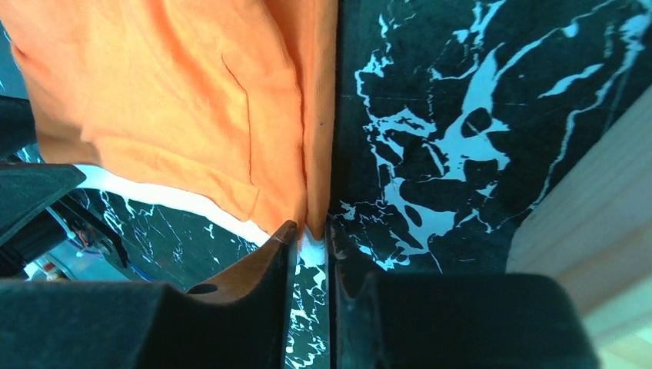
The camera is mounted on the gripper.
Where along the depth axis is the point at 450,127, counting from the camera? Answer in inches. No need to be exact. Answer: The range from the camera to the point at 450,127 is 4 inches.
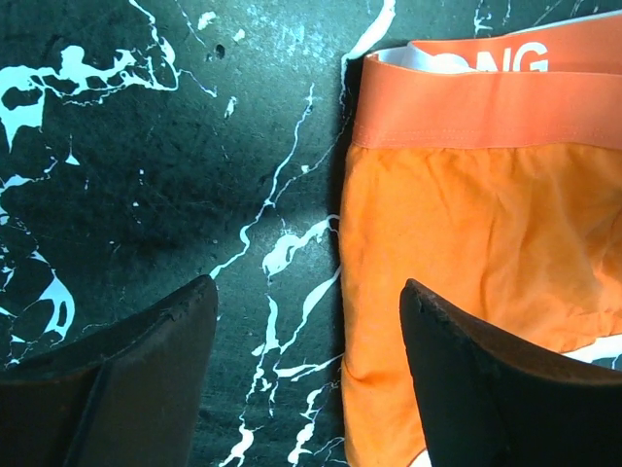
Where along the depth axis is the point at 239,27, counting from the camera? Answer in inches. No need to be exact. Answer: The range from the camera to the point at 239,27 is 6 inches.
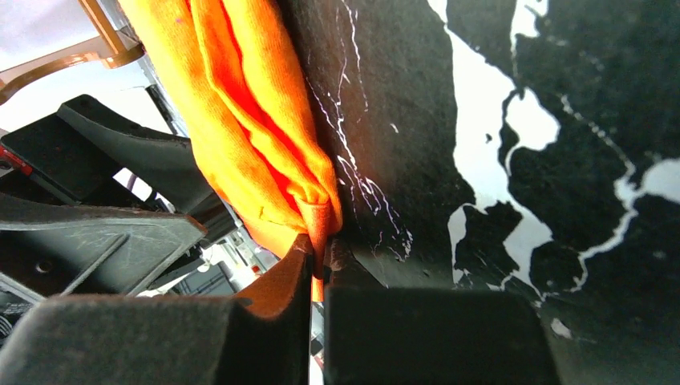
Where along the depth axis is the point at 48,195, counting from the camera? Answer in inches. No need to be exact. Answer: The range from the camera to the point at 48,195 is 8 inches.
